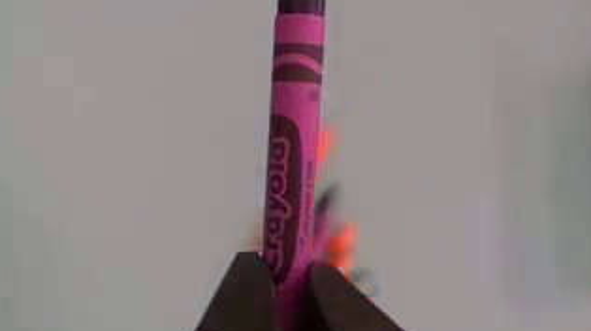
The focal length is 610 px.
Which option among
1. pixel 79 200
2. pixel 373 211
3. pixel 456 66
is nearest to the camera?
pixel 79 200

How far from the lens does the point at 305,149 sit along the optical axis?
0.098m

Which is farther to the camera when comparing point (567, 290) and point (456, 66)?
point (567, 290)

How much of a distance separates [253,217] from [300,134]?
6.22 inches

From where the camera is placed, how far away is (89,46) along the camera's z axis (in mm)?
212

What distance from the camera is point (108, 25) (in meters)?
0.216

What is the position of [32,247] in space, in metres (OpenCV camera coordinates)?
(-0.089, 0.028, 0.196)

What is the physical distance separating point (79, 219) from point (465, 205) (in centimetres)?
21.3

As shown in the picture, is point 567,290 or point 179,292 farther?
point 567,290

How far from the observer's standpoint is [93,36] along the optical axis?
21.2 cm

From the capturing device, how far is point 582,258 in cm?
41.1

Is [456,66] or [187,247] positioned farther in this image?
[456,66]

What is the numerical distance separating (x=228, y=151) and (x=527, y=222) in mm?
211

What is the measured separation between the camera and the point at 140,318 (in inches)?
8.62

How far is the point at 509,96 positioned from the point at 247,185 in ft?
0.622

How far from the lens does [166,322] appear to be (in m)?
0.226

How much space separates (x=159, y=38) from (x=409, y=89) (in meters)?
0.139

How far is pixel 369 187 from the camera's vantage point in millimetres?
294

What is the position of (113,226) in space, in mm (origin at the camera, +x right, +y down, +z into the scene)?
(-66, 22, 214)

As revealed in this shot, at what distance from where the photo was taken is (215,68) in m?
0.244

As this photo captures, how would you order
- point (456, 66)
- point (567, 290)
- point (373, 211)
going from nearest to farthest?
point (373, 211) → point (456, 66) → point (567, 290)

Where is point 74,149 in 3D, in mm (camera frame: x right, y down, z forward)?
(-78, -6, 207)

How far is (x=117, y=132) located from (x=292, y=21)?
5.29 inches
